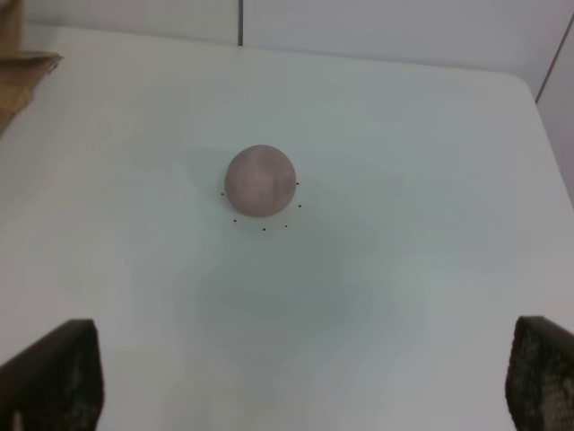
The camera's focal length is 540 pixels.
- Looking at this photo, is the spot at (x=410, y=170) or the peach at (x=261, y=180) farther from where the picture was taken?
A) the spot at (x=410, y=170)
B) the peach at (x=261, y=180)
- A
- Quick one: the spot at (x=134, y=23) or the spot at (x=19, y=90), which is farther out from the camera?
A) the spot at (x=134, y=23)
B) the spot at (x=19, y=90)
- A
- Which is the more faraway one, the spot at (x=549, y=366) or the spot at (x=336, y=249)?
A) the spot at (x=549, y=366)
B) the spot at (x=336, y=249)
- B
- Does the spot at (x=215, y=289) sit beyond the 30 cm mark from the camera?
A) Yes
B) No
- A
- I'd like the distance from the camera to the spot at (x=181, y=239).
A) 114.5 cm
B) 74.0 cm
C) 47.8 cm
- C
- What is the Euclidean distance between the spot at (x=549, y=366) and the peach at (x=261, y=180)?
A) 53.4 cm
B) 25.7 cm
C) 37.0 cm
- C
